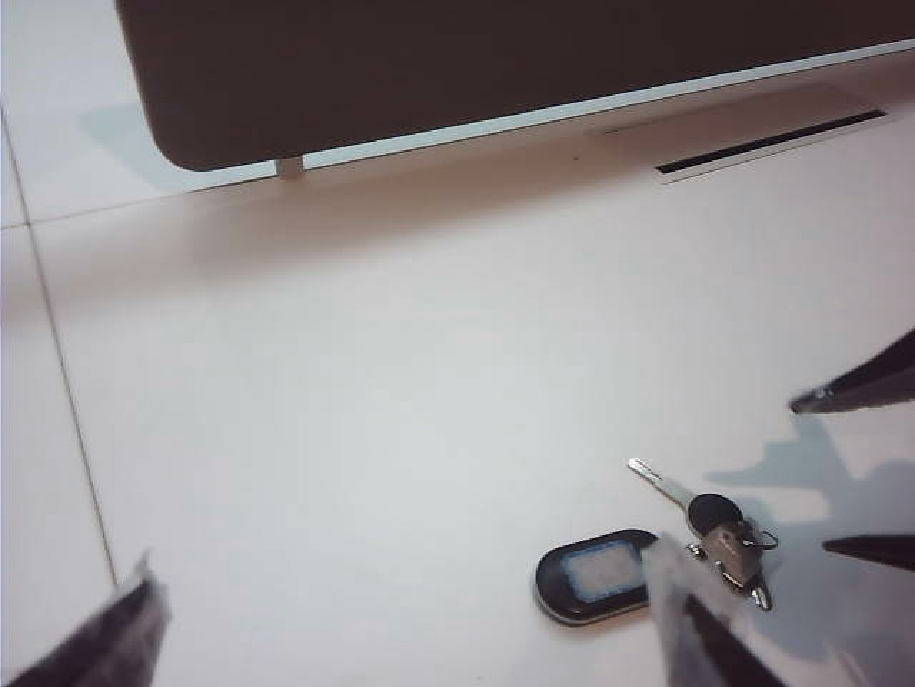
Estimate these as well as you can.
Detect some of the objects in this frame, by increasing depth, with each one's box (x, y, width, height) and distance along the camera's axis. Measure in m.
- black oval device: [535, 530, 121, 95], 0.303 m
- bunch of keys: [628, 458, 150, 153], 0.322 m
- dark brown panel: [117, 0, 798, 170], 0.478 m

